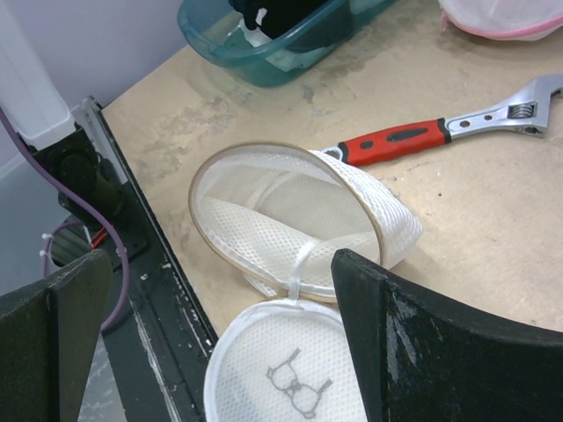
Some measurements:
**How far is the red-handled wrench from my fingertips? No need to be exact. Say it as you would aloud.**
Fifteen inches.

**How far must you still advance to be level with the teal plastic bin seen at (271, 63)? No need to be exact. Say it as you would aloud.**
Fifteen inches.

